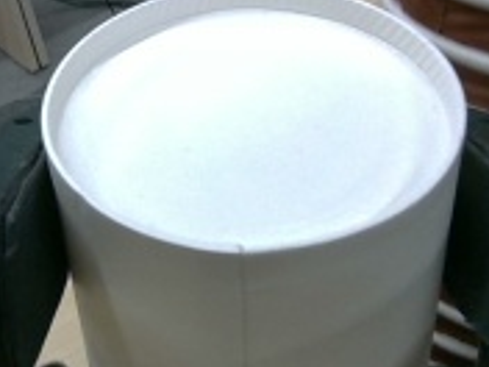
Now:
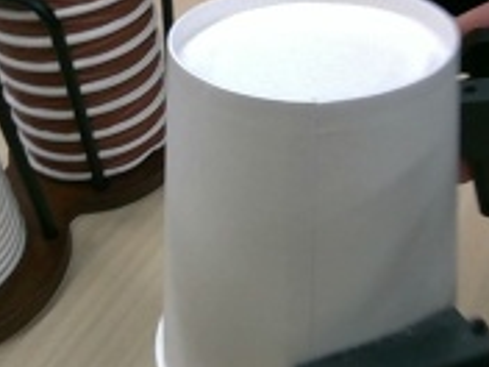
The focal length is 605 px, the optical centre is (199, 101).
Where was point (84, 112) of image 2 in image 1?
out of view
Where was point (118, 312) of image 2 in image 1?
out of view
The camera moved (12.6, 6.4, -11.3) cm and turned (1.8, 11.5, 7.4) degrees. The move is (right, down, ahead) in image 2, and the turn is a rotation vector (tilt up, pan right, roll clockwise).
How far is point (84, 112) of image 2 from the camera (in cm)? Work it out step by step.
Same point in image 1: out of view, so can't triangulate
Depth by eye ~ 29.1 cm
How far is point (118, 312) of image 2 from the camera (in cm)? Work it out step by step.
Same point in image 1: out of view, so can't triangulate
Depth by eye ~ 27.2 cm
